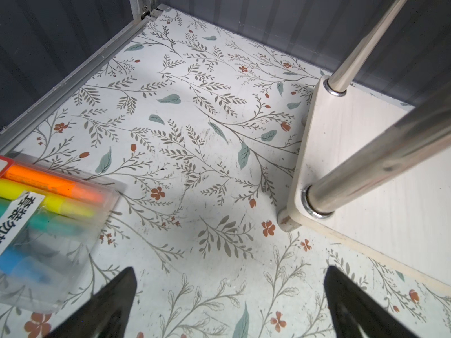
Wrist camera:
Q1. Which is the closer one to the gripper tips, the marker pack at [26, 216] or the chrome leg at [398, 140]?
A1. The chrome leg.

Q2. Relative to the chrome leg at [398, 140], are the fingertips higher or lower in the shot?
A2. Lower.

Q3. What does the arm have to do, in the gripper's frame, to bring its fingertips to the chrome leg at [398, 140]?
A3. Right by 0.085 m / up by 0.057 m / forward by 0.028 m.

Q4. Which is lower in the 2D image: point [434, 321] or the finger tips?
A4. Point [434, 321].

